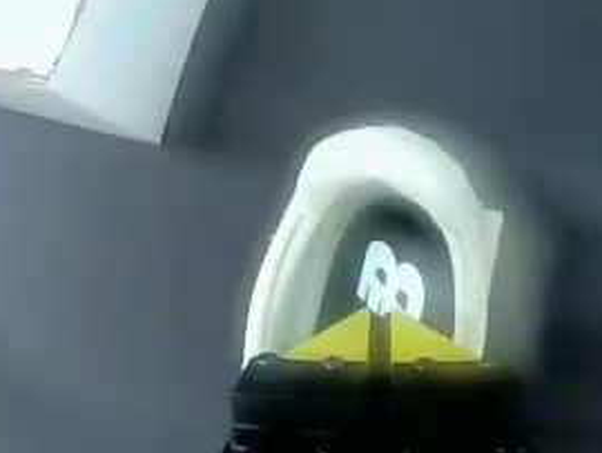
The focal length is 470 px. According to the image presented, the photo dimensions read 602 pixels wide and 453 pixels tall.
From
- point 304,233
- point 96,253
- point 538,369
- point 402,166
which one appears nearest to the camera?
point 402,166

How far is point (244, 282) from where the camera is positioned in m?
0.250

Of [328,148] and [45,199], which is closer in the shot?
[328,148]

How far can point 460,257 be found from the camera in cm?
13.4

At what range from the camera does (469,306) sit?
0.449ft

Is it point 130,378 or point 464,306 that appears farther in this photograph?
point 130,378

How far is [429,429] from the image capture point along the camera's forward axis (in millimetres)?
78

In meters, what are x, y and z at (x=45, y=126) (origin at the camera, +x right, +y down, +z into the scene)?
(-0.189, -0.062, 0.303)

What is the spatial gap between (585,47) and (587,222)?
96mm

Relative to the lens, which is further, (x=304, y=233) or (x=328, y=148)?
(x=304, y=233)

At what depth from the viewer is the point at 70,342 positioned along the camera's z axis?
283 millimetres

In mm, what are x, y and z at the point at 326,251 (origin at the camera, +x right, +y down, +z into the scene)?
(9, 9, 167)

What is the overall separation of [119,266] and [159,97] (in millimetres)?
103

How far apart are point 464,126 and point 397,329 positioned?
0.494 ft

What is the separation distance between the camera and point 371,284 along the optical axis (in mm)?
177

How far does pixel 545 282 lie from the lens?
0.680 feet

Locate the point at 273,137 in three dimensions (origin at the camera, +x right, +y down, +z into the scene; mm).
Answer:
(-15, -47, 251)

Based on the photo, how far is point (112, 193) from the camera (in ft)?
0.915

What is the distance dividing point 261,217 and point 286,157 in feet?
0.113

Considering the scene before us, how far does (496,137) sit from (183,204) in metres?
0.173

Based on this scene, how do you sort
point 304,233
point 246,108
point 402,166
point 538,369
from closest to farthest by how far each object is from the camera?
1. point 402,166
2. point 304,233
3. point 538,369
4. point 246,108

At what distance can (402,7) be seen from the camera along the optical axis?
23.6cm

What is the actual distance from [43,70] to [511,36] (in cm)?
23.5
